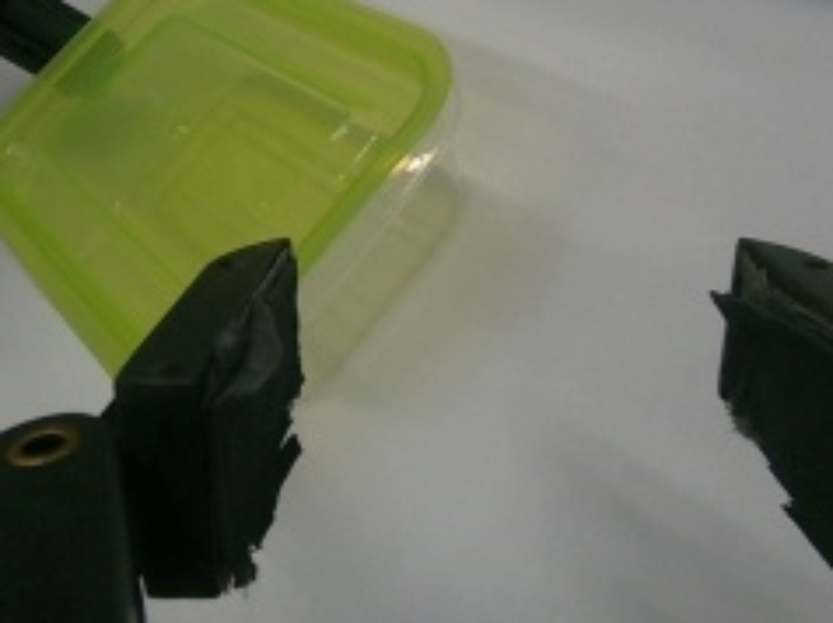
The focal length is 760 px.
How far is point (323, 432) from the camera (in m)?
0.204
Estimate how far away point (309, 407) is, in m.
0.210
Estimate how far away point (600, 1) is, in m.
0.242
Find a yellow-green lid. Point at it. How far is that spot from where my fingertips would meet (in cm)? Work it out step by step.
Where the fingertips would meet: pixel (506, 295), depth ~ 11.2 cm
Yellow-green lid: pixel (215, 127), depth ~ 27.1 cm
Forward = object depth - fingertip depth = 27.1 - 11.2 = 15.9 cm
Right of the fingertips ~ -9.1 cm
Down from the fingertips ~ -5.0 cm
Distance = sqrt(forward**2 + right**2 + down**2) = sqrt(15.9**2 + (-9.1)**2 + (-5.0)**2) = 19.0 cm
